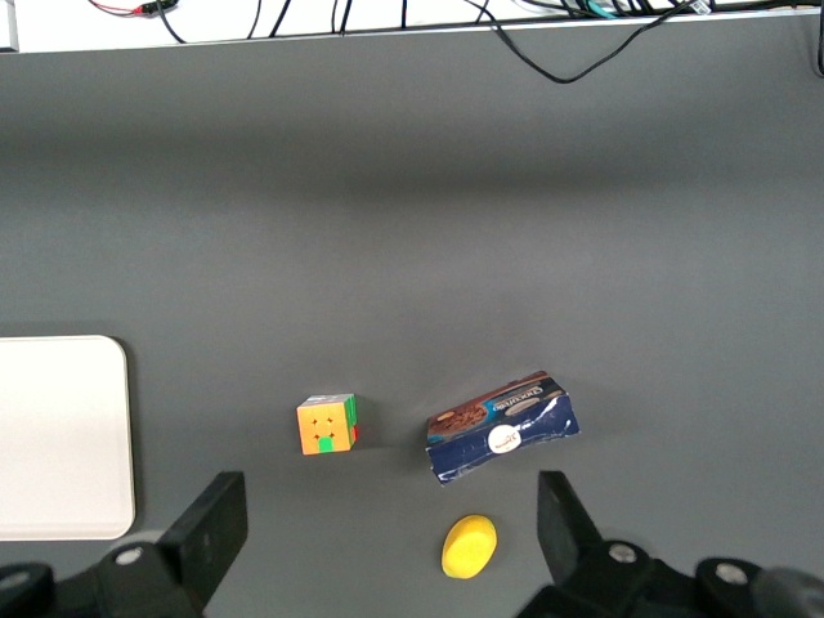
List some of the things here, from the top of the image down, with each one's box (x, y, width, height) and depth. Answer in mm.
- rubik's cube: [297, 394, 61, 60], 568 mm
- blue cookie box: [426, 394, 153, 91], 518 mm
- yellow lemon: [442, 515, 55, 64], 606 mm

